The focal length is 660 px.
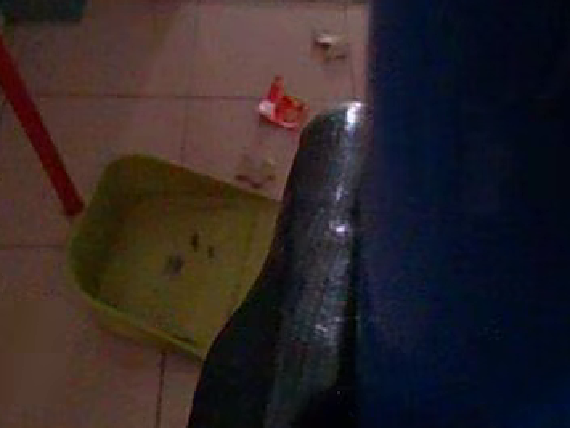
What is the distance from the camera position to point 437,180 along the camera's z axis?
1.98 inches

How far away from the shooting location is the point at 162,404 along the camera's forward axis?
85.5 cm

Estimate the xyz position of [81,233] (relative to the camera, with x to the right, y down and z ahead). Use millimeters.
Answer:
(-247, 22, 845)

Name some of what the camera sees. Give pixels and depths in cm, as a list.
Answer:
- yellow-green dustpan (174,254): 94.3 cm

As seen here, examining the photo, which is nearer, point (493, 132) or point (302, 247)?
point (493, 132)

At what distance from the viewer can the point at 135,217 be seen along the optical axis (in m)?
0.964

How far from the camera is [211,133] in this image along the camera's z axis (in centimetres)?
107.9

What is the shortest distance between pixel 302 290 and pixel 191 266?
2.889 ft

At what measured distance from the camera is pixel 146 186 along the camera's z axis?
96.0cm

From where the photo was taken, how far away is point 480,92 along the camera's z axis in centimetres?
4.5

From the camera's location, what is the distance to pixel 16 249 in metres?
0.967

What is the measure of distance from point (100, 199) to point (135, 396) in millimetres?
254

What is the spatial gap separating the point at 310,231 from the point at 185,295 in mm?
858

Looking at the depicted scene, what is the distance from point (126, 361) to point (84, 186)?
28.2 cm

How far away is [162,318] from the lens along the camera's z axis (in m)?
0.896

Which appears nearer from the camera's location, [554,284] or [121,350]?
[554,284]

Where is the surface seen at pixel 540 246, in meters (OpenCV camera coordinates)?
(0.019, 0.002, 0.048)

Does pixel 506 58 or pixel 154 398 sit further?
pixel 154 398
